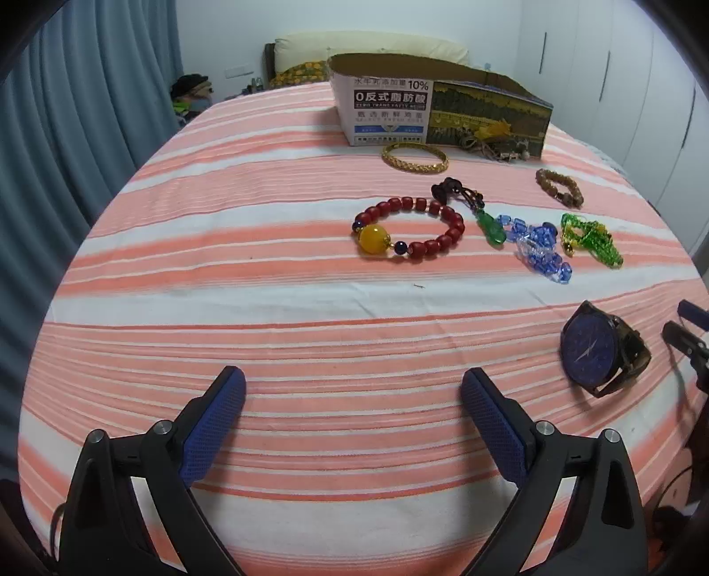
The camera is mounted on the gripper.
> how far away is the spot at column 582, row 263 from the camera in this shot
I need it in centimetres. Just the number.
16.2
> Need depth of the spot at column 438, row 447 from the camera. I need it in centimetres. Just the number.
9.7
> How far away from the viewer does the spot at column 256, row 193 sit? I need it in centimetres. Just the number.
21.0
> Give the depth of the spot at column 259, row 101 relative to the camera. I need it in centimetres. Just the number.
46.6
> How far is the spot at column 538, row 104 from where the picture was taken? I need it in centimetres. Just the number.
21.9
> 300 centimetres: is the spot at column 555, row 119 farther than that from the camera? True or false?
false
